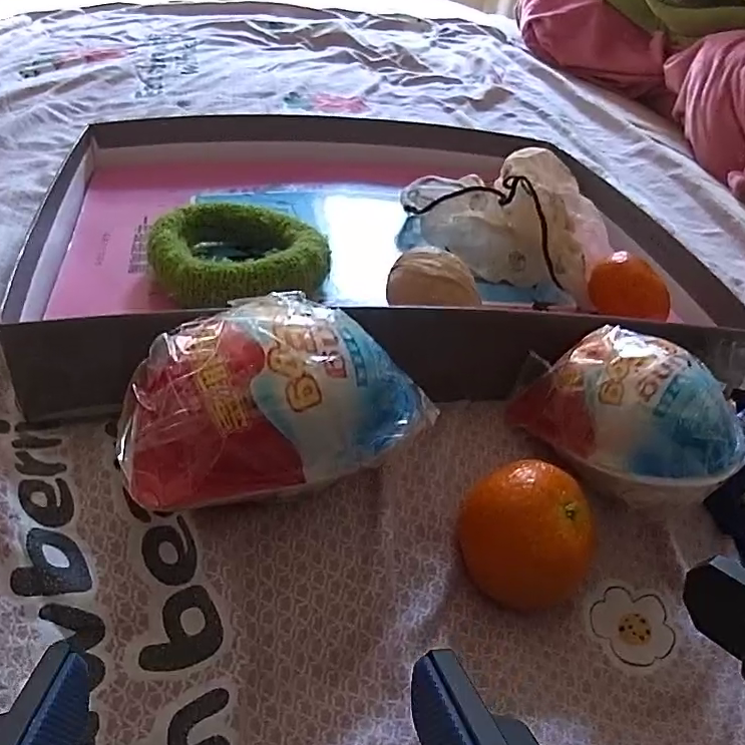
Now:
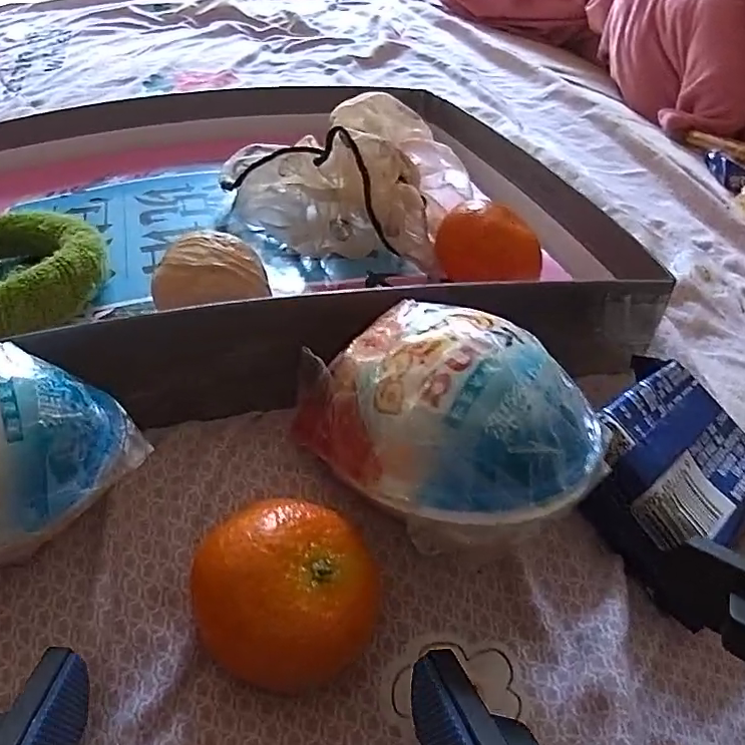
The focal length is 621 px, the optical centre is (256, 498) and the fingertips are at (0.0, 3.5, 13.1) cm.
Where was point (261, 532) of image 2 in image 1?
[530, 480]
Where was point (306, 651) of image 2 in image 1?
[561, 571]
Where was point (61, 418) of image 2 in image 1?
[390, 375]
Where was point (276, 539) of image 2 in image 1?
[542, 484]
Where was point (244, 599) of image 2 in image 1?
[525, 526]
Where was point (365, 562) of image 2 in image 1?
[589, 511]
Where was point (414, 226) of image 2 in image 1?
[574, 266]
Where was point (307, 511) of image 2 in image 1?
[553, 469]
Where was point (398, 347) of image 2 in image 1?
[616, 358]
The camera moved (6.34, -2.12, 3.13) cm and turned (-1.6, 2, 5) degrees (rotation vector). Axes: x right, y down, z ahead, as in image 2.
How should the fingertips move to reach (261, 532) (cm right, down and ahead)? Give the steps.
Same point in image 1: (530, 480)
Lens distortion: too large to triangulate
Depth ~ 11.9 cm
Right of the camera = (x - centre x) * depth / focal length = (261 - 256) * 11.9 / 621 = 0.1 cm
Down from the camera = (y - centre y) * depth / focal length = (532 - 498) * 11.9 / 621 = 0.7 cm
Offset = (right, down, depth) - fingertips = (0.1, 0.7, 11.9) - (0.0, 3.5, 13.1) = (0.1, -2.8, -1.2) cm
Between the fingers? no
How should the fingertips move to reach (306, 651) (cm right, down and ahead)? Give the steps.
Same point in image 1: (561, 571)
Lens distortion: too large to triangulate
Depth ~ 11.4 cm
Right of the camera = (x - centre x) * depth / focal length = (306 - 256) * 11.4 / 621 = 0.9 cm
Down from the camera = (y - centre y) * depth / focal length = (651 - 498) * 11.4 / 621 = 2.8 cm
Offset = (right, down, depth) - fingertips = (0.9, 2.8, 11.4) - (0.0, 3.5, 13.1) = (0.9, -0.7, -1.7) cm
Between the fingers? maybe
